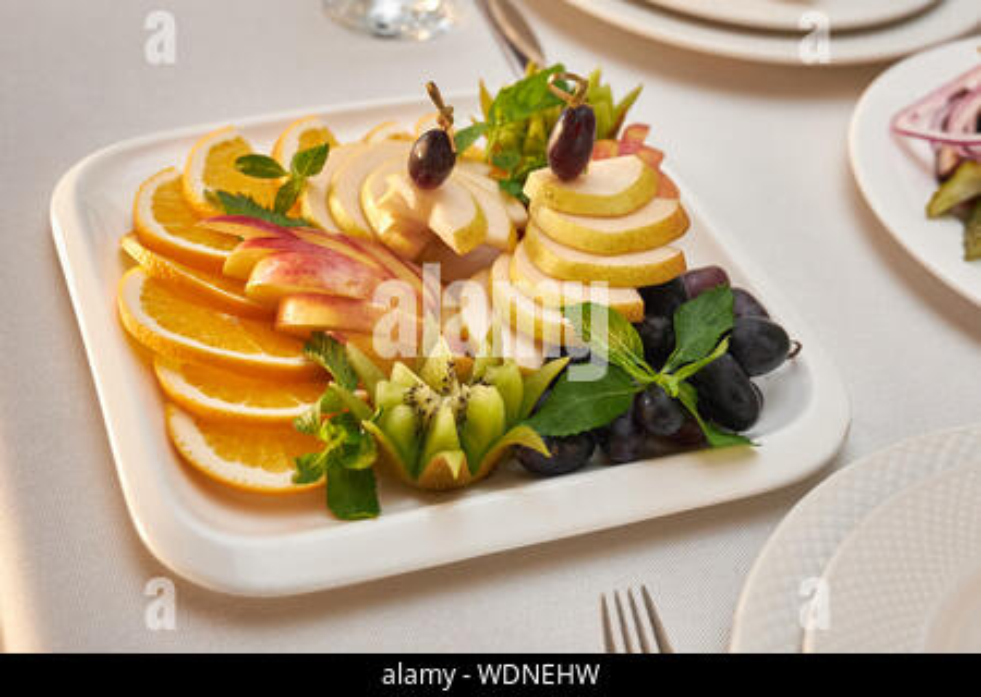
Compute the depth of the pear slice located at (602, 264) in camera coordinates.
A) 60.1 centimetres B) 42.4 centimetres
A) 60.1 centimetres
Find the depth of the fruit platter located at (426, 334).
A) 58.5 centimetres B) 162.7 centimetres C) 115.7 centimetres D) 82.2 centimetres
A) 58.5 centimetres
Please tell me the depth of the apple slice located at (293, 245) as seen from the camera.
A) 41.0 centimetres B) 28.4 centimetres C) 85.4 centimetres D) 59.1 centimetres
D) 59.1 centimetres
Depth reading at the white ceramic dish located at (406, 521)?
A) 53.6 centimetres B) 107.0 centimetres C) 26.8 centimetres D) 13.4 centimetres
A) 53.6 centimetres
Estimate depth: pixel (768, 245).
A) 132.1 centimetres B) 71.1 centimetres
B) 71.1 centimetres
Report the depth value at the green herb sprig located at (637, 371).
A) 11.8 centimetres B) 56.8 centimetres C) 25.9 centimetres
B) 56.8 centimetres
